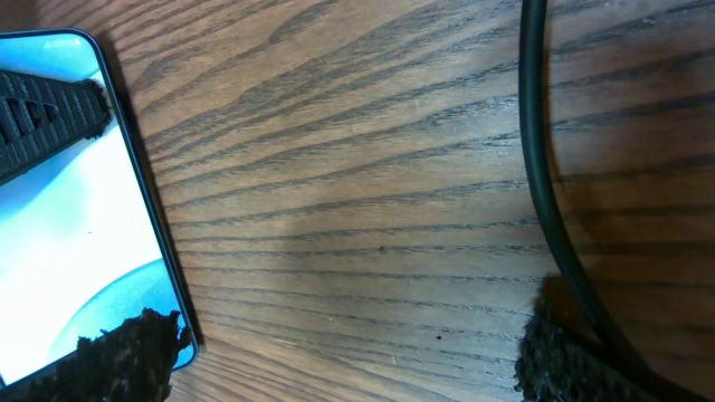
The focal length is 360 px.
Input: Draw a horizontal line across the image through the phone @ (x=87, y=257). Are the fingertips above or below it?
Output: below
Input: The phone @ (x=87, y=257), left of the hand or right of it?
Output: left
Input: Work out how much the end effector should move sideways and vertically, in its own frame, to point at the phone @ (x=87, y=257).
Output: left by 0.124 m and down by 0.022 m
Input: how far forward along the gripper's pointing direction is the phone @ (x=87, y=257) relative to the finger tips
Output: 0.067 m
